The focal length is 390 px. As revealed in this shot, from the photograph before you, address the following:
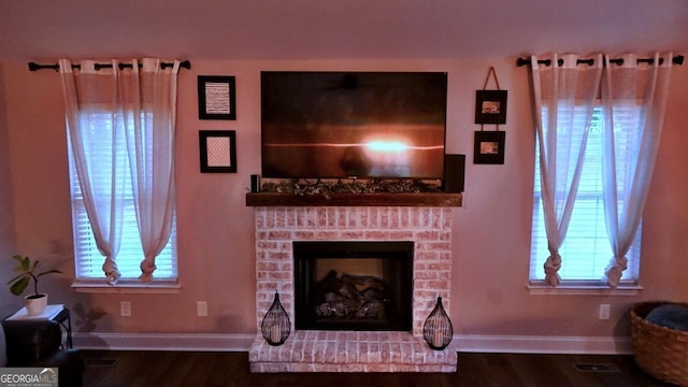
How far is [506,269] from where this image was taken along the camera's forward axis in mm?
3055

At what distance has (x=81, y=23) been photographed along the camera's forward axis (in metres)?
2.56

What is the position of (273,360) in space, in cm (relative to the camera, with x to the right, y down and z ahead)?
(-50, 118, 278)

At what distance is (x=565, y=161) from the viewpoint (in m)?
2.83

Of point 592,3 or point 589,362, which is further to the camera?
point 589,362

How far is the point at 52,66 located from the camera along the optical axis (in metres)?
2.88

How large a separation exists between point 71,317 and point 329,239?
218 centimetres

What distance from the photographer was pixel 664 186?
295 centimetres

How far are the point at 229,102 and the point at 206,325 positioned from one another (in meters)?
1.75

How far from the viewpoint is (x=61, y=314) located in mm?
2668

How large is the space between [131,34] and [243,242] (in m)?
1.64

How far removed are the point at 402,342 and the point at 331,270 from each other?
77 centimetres

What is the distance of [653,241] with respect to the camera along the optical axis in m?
3.00

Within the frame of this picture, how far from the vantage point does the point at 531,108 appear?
291 cm

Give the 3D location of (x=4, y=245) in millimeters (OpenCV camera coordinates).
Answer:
(-2576, 396, 3000)

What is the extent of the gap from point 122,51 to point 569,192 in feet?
11.0

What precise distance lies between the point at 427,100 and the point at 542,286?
5.51ft

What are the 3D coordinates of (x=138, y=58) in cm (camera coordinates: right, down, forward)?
(-150, -98, 287)

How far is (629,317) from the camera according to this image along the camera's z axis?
9.99ft

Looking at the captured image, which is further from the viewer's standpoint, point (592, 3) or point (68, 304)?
point (68, 304)

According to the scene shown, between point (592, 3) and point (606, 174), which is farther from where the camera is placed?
point (606, 174)
